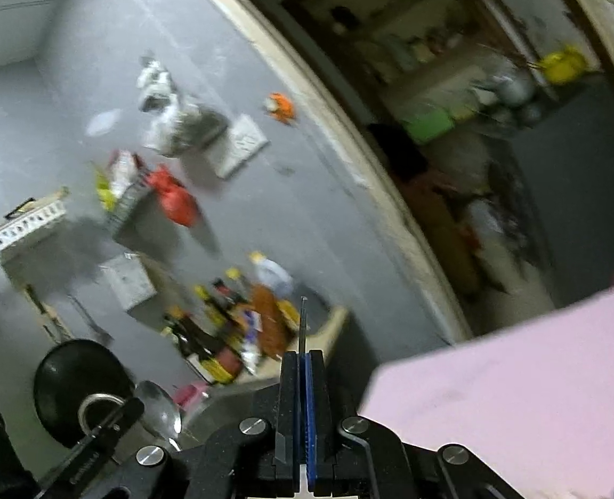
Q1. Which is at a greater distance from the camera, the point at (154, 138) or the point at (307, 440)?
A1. the point at (154, 138)

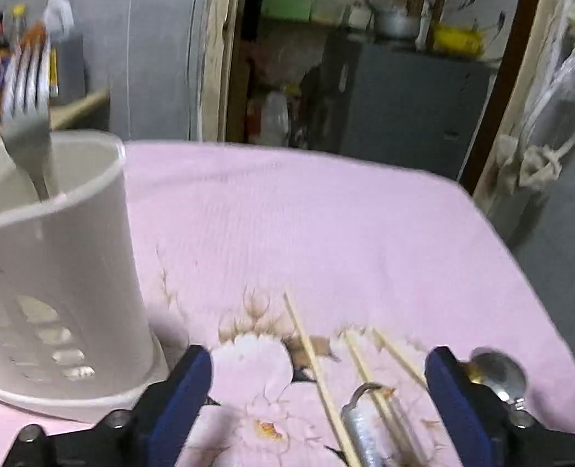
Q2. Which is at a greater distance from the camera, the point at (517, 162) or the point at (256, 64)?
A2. the point at (256, 64)

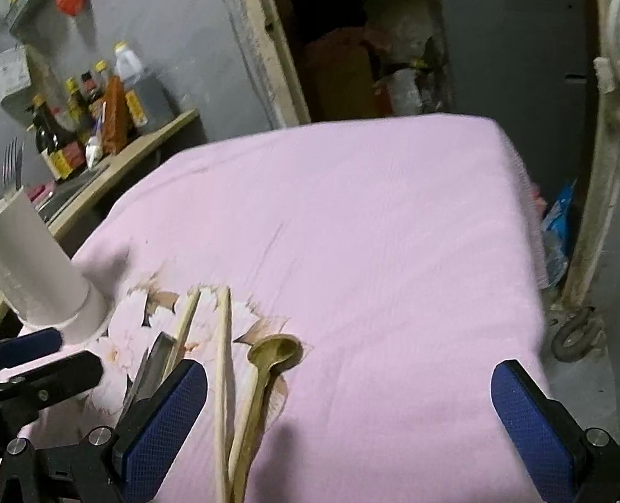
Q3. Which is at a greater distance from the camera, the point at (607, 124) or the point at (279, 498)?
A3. the point at (607, 124)

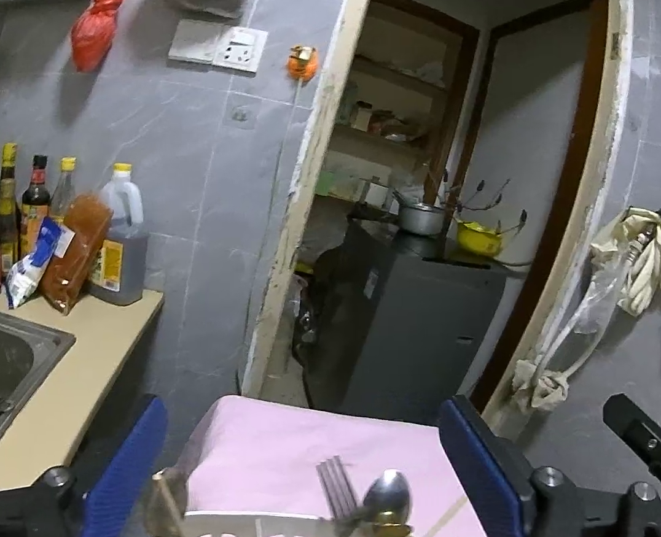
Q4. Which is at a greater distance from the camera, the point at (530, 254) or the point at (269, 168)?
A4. the point at (530, 254)

